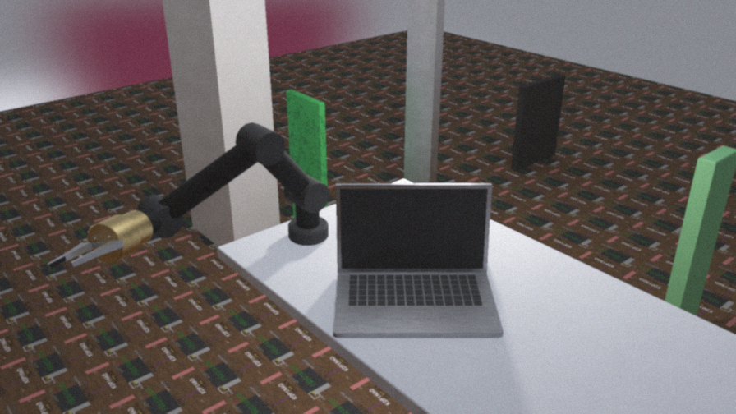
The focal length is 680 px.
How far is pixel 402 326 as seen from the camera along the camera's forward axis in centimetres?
128.4

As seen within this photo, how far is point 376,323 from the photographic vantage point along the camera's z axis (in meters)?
1.293

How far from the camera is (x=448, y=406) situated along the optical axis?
1114 mm

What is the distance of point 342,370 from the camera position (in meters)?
2.553

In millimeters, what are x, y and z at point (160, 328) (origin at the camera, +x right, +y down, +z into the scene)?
(-843, 492, 2783)

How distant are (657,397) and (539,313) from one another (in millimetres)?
274

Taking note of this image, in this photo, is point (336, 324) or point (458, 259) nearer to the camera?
point (336, 324)

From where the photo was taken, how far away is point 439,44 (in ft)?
9.179

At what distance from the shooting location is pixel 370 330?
4.177ft

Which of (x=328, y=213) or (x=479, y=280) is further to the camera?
(x=328, y=213)

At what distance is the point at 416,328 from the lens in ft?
4.191

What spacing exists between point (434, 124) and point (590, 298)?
1.665m

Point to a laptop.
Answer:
[414,261]

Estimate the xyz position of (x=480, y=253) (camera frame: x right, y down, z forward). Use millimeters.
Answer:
(237, 97, 1438)

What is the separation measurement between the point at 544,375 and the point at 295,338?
5.466 ft

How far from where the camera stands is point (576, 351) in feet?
4.060

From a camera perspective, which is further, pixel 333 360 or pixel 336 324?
pixel 333 360

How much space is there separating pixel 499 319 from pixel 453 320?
89 millimetres
